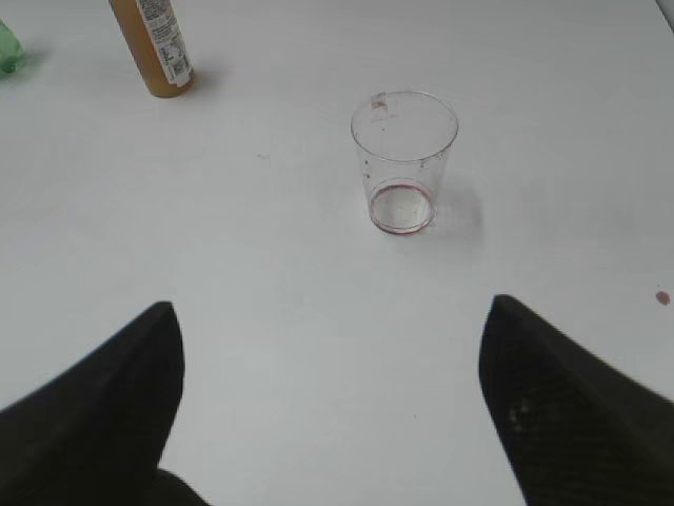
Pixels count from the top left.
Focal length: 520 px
The gripper's remaining advance to be level with the cup at (403,131) is 11.5 inches.
The sideways correction needed to align the end effector with the cup at (403,131) is 2.3 inches right.
